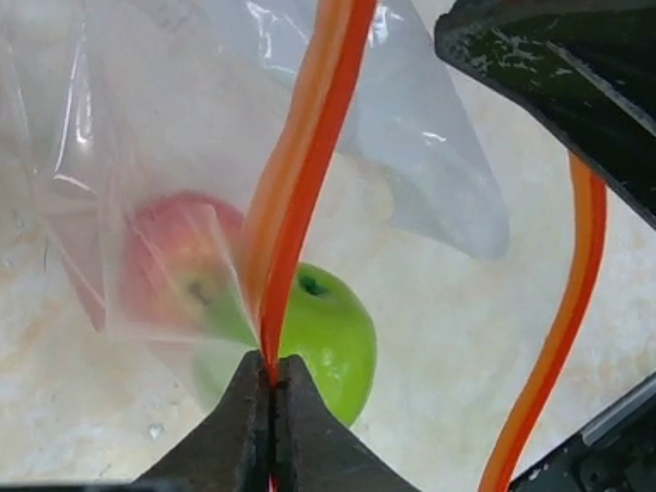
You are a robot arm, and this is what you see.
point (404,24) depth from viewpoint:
46 centimeters
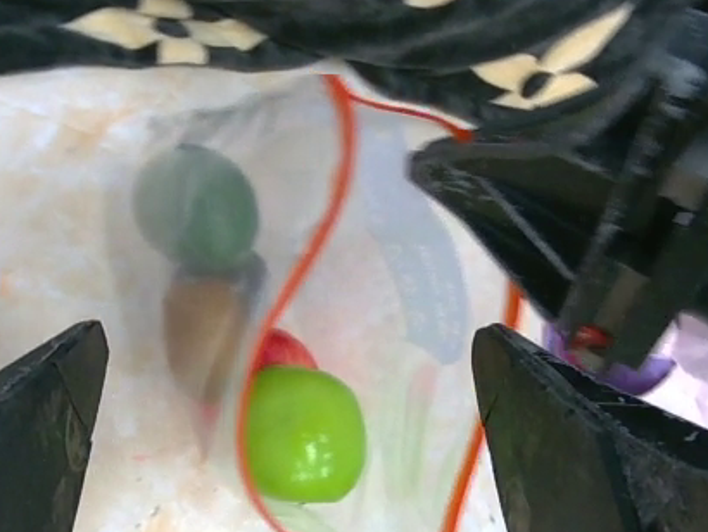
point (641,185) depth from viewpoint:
16 centimeters
